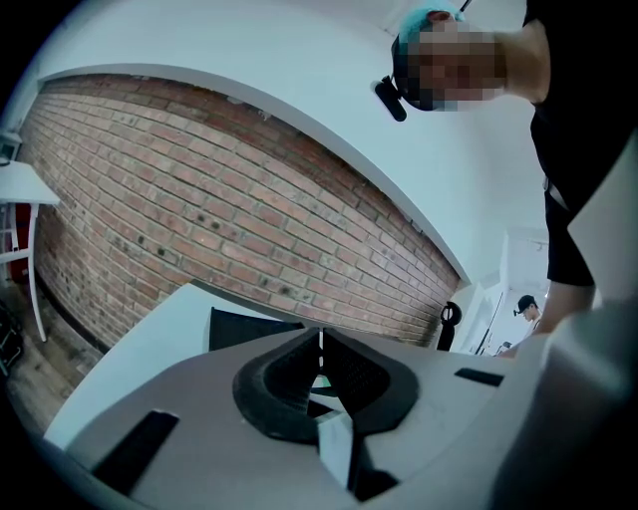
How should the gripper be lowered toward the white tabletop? Slowly, without hitting it
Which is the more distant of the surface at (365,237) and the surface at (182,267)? surface at (365,237)
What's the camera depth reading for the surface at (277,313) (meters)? 0.555
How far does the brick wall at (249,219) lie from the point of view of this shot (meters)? 0.496
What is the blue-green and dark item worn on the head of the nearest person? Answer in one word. Cap
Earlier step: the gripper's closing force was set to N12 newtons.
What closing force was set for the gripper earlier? N12 newtons
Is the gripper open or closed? Closed or nearly closed
